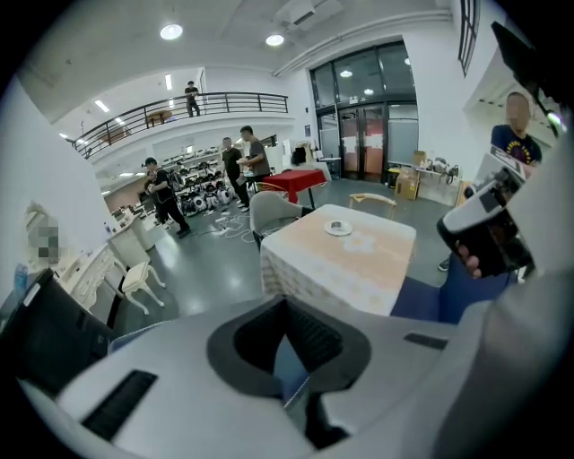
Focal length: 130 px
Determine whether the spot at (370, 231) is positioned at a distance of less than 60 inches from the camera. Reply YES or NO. YES.
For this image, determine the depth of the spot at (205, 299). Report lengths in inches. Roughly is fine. About 44 inches.
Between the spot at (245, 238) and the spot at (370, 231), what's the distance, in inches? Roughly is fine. Somewhere around 67 inches.
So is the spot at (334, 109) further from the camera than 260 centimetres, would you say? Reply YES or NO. YES.
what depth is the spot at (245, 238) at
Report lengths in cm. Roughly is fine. Roughly 197 centimetres from the viewpoint.
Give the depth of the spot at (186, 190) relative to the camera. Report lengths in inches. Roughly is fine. Roughly 144 inches.
